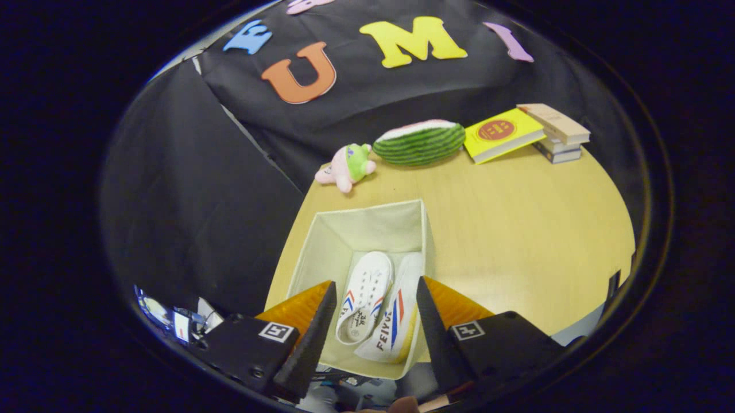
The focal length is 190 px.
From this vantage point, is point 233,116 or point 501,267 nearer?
point 501,267

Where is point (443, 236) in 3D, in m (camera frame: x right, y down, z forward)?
(0.155, 0.071, 0.386)

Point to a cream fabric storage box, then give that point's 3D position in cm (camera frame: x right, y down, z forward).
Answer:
[367,226], at (-0.9, 3.7, 32.4)

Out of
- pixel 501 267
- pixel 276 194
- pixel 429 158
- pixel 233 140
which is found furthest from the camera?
pixel 276 194

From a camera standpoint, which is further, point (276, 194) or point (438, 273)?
point (276, 194)

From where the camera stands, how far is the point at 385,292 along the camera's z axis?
1.042ft

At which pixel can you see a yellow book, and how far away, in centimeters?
[501, 135], 40.1 centimeters

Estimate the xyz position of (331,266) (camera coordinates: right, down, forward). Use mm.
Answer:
(-82, 131, 344)

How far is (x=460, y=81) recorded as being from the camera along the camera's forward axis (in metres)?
0.462

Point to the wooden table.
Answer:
(517, 229)

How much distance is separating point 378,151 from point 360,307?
516mm

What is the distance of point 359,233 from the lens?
35.0cm

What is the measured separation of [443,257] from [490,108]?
2.310 ft

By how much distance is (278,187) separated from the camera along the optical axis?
94.0 centimetres

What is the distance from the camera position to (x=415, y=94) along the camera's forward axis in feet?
1.829

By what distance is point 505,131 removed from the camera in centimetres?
39.2

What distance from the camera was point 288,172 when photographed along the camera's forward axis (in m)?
0.971

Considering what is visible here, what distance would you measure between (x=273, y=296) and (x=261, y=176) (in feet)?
2.265

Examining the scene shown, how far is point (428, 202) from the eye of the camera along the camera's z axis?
0.465 metres

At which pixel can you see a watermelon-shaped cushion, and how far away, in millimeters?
[420,142], 482 millimeters

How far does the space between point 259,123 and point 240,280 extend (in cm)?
91.5
